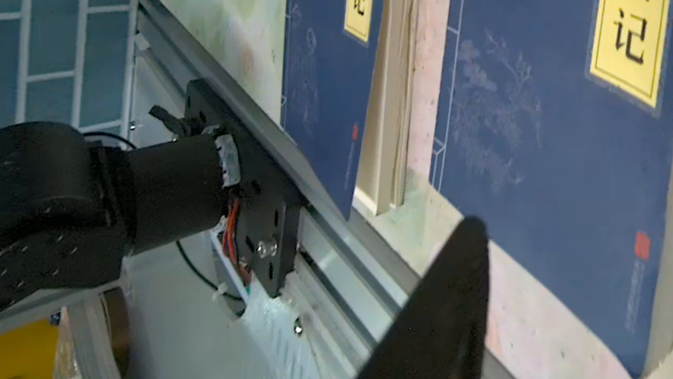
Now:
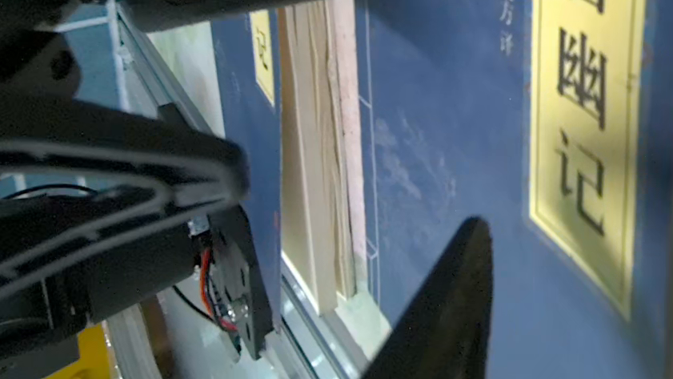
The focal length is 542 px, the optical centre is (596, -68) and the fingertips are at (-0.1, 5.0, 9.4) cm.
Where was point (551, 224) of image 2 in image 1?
[605, 70]
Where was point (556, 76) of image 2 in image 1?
out of view
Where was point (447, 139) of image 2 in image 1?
[527, 40]
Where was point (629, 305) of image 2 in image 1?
[655, 99]
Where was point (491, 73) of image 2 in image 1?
out of view
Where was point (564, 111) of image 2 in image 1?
out of view
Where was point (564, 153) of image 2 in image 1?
[620, 22]
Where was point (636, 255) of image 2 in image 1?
[663, 67]
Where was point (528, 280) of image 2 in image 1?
[585, 114]
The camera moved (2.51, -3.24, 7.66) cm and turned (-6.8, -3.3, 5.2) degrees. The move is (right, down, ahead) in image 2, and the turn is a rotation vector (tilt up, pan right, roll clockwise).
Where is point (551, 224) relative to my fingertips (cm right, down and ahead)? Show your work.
Match in image 1: (605, 70)
Lens distortion: small
Corrected for the turn = (605, 70) rotated by (6.8, 3.3, -5.2) degrees = (645, 1)
Disparity in y = 1 - 224 = -223 px
Pixels from centre = 1 - (-68) = 69 px
Depth = (focal length * move down - pixels from centre * move ahead) / disparity = (542 * (-3.24) - 69 * 7.66) / (-223) = (-1756.08 - 528.54) / (-223) = -2284.62 / (-223) = 10.2 cm
Right of the camera: about -0.9 cm
Down from the camera: about 5.1 cm
Offset = (right, down, depth) - fingertips = (-0.9, 5.1, 10.2) - (-0.1, 5.0, 9.4) = (-0.8, 0.1, 0.8) cm
Between the fingers? maybe
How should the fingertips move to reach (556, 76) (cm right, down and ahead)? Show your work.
Match in image 1: out of view, so can't triangulate
Depth: about 9.6 cm
Right of the camera: about -0.7 cm
Down from the camera: about 2.4 cm
Offset = (right, down, depth) - fingertips = (-0.7, 2.4, 9.6) - (-0.1, 5.0, 9.4) = (-0.6, -2.6, 0.2) cm
Between the fingers? no
